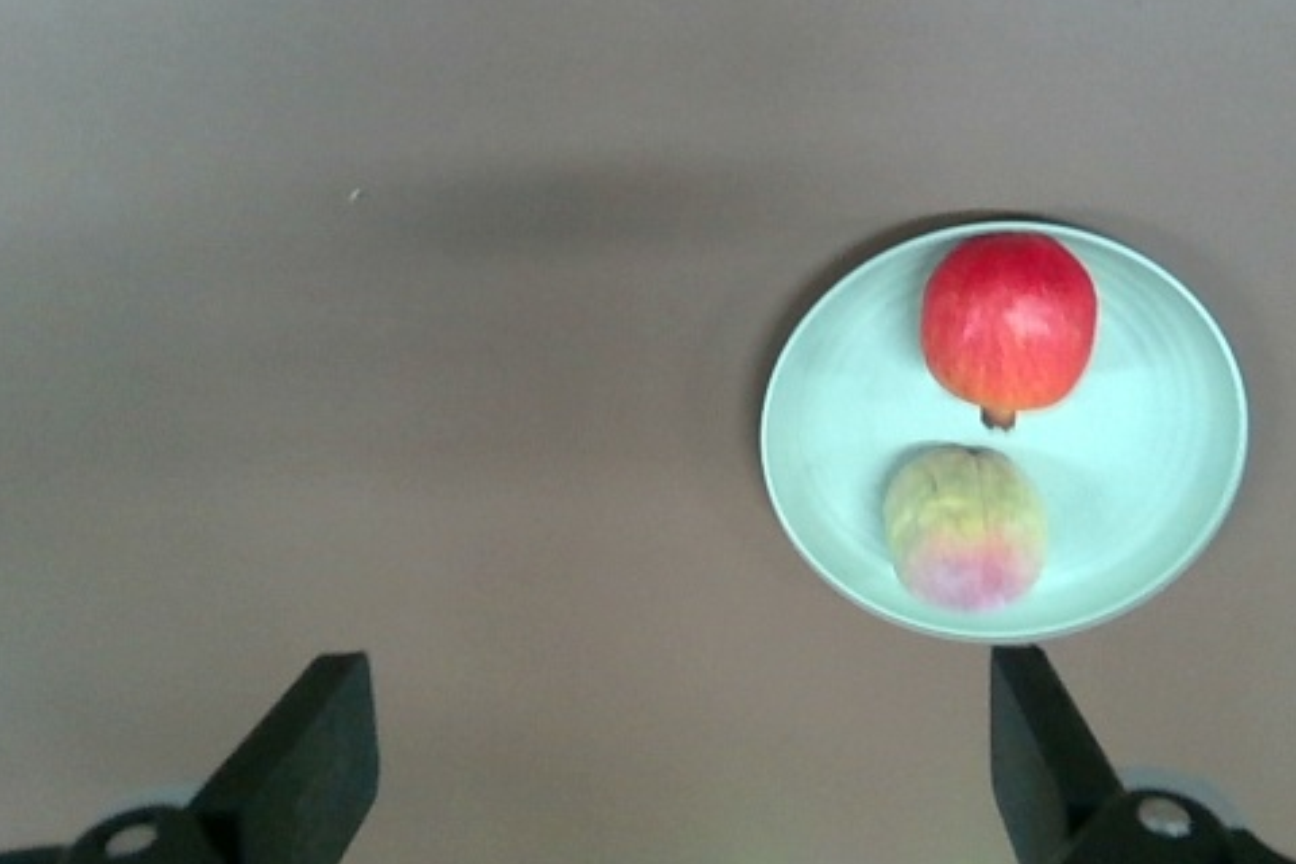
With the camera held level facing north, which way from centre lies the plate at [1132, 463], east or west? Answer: east
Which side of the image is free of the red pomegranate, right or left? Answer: left
